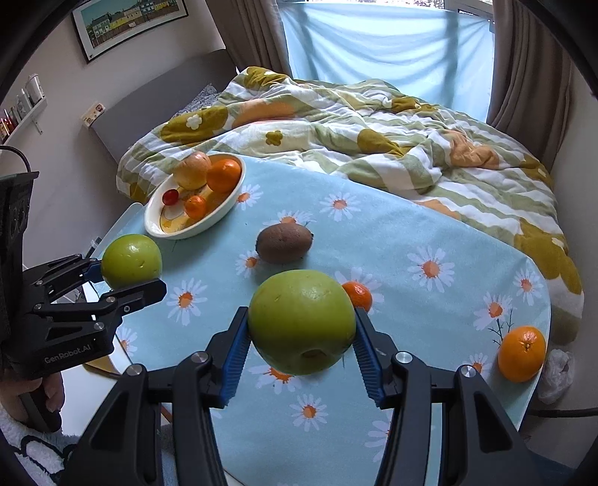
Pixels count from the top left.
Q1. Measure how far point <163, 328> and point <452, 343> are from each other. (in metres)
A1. 0.339 metres.

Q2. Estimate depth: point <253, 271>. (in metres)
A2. 0.272 metres.

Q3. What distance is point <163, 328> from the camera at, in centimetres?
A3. 25.0 centimetres.

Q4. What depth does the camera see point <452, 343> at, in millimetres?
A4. 184 millimetres.

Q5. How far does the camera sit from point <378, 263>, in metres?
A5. 0.249 metres.

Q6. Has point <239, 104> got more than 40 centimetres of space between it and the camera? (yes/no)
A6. Yes.

